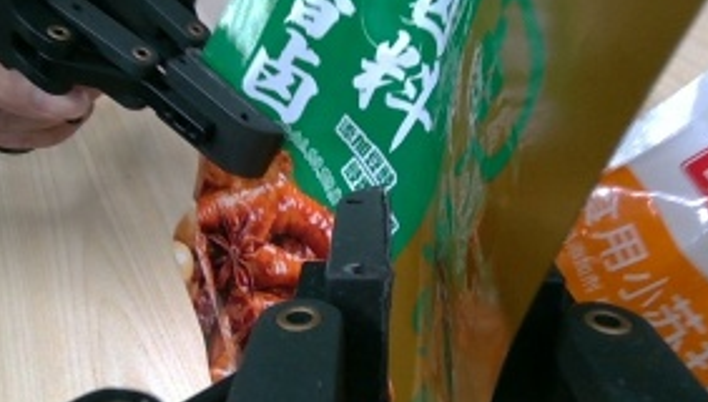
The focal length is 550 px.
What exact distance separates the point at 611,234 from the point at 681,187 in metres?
0.027

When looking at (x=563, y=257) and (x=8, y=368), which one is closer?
(x=563, y=257)

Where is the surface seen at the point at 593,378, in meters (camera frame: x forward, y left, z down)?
(0.060, -0.027, 0.020)

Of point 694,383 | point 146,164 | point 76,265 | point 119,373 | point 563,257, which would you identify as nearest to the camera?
point 694,383

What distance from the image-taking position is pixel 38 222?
284mm

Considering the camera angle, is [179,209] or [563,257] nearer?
[563,257]

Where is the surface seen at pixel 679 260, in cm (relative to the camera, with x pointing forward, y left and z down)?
(15.5, -9.4, 1.7)

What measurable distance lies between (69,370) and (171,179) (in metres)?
0.099

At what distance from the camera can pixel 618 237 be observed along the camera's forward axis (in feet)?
0.537

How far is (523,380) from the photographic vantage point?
7.7cm

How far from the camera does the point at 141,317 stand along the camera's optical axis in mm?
237

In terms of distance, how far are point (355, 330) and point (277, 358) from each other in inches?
0.61

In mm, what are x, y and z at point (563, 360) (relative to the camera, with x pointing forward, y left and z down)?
(68, -26, 20)

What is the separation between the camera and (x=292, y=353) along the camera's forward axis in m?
0.065

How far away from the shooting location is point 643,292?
0.507ft

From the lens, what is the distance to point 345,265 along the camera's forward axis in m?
0.078

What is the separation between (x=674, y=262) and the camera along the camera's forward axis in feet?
0.510

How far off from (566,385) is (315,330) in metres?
0.032

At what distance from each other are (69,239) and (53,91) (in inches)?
5.08

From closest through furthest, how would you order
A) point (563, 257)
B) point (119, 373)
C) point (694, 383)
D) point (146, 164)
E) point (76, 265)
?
point (694, 383) < point (563, 257) < point (119, 373) < point (76, 265) < point (146, 164)

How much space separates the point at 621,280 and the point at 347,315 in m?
0.116

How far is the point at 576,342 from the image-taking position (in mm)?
66

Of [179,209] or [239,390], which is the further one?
[179,209]
